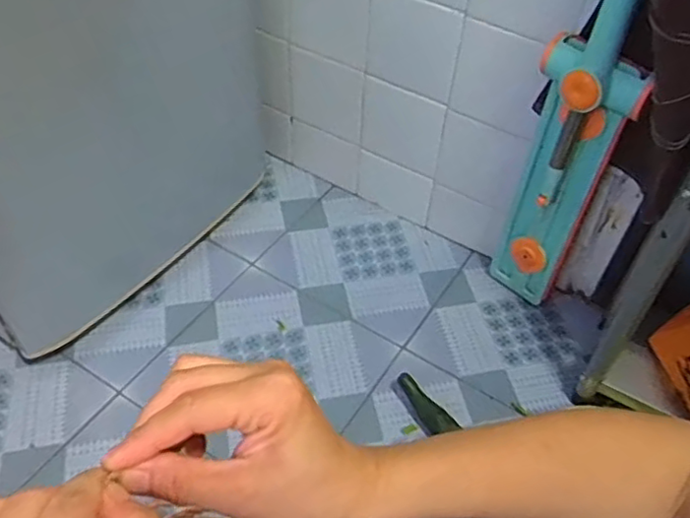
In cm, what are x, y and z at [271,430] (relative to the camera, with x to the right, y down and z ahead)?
(-3.3, 7.8, 29.7)

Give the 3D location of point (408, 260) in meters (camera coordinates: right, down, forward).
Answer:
(0.112, 0.003, 1.130)

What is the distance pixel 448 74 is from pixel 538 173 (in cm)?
19.8

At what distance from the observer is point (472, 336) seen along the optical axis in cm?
103.3

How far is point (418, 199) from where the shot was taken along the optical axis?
1.155m

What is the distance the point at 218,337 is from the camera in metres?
1.010

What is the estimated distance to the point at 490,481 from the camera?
34.0 centimetres

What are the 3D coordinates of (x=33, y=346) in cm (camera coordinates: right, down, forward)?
(-43.2, 12.1, 92.3)

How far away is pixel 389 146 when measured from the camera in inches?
43.98

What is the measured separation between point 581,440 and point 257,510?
0.181 m

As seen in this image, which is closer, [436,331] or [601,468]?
[601,468]

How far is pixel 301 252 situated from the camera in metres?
1.124

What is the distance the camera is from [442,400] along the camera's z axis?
953mm

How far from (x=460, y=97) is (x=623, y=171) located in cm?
25.6

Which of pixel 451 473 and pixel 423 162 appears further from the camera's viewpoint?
pixel 423 162

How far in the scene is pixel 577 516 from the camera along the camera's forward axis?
35.5cm

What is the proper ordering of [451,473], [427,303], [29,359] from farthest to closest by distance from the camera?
[427,303]
[29,359]
[451,473]

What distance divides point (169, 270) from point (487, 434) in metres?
0.833

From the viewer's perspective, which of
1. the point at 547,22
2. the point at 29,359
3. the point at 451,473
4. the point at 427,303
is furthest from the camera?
the point at 427,303

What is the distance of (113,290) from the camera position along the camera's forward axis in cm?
103.4

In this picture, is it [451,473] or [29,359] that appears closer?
[451,473]

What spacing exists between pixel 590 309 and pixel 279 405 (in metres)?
0.895

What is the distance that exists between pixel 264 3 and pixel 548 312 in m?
0.684
